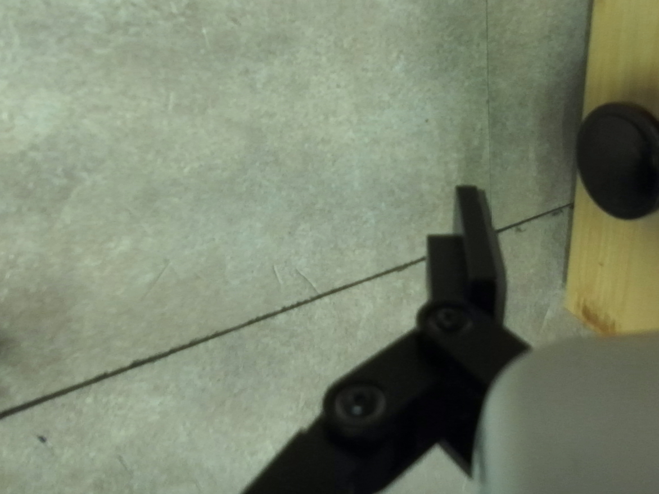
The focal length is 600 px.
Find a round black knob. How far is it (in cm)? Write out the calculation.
Location: (639, 151)
Opposite edges: (628, 219), (649, 112)
Span in pixels = sqrt((649 - 628)^2 + (219 - 112)^2) = 109 px
Real span: about 2.8 cm
Depth = focal length * real span / span in pixels = 600 * 2.8 / 109 = 15.4 cm
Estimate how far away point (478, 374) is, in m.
0.10
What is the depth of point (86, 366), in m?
0.16
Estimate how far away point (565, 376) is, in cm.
7.6
